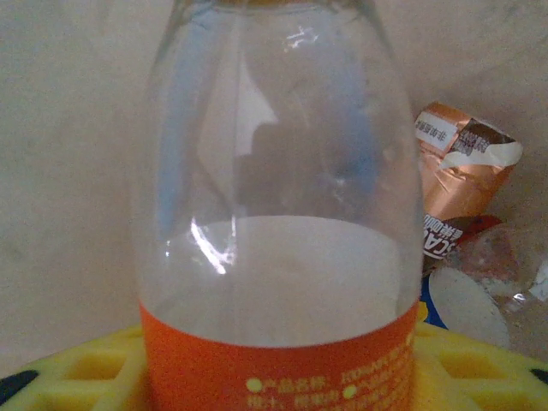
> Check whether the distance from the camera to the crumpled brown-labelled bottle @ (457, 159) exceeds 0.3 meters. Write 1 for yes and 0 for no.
0
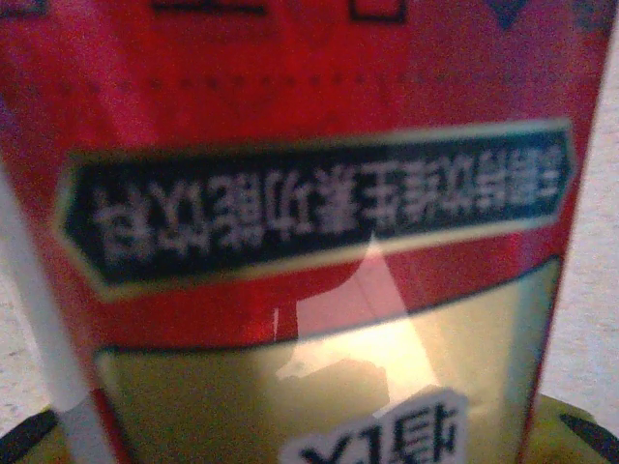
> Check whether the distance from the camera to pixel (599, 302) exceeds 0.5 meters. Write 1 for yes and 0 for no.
0
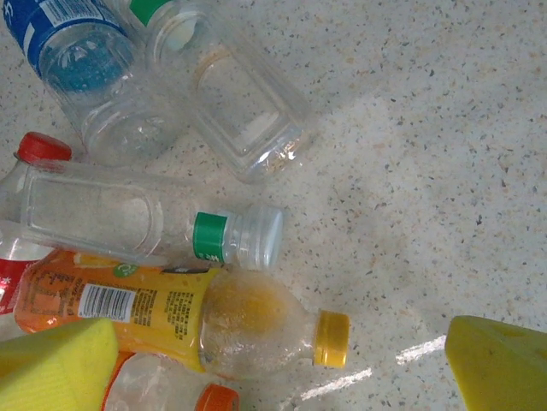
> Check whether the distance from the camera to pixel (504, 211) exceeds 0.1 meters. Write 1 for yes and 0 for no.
1
